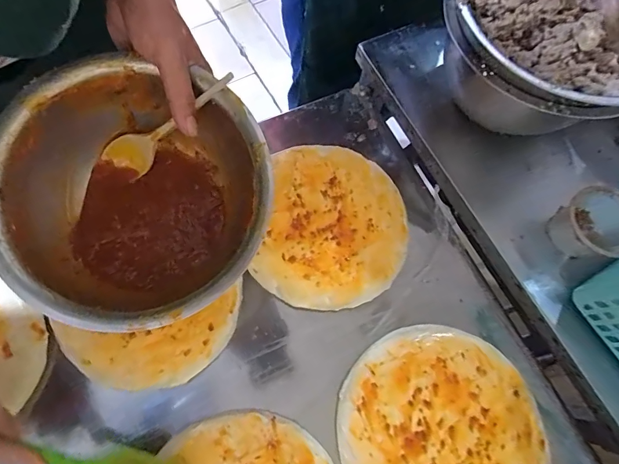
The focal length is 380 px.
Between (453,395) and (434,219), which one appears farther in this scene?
(434,219)

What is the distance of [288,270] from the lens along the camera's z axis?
1.405 ft

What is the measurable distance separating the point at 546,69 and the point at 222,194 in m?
0.32

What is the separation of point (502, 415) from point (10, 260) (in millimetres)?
446

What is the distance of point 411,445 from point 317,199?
0.899ft

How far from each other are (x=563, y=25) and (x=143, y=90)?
1.238 feet

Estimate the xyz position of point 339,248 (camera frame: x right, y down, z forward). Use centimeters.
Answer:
(3.3, 1.9, 44.5)

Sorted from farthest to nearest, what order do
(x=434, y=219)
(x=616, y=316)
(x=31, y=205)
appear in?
(x=434, y=219) → (x=616, y=316) → (x=31, y=205)

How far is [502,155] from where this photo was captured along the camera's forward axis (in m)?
0.50

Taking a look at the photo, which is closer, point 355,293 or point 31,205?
point 31,205

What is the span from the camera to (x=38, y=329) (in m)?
0.38

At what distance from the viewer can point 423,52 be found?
1.733 ft

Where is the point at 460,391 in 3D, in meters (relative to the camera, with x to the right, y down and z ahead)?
(0.152, 0.162, 0.401)

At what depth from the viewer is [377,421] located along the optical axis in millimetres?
385

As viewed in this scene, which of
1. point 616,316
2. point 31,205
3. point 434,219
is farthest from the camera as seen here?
point 434,219

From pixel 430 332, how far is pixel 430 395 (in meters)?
0.06

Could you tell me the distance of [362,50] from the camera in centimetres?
52.0

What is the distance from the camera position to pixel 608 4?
36.9 centimetres

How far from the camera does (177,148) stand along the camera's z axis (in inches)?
13.57

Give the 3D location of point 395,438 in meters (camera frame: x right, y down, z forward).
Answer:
(0.083, 0.202, 0.383)

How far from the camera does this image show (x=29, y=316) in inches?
14.97

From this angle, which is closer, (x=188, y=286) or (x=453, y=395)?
(x=188, y=286)

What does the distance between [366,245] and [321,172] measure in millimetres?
106
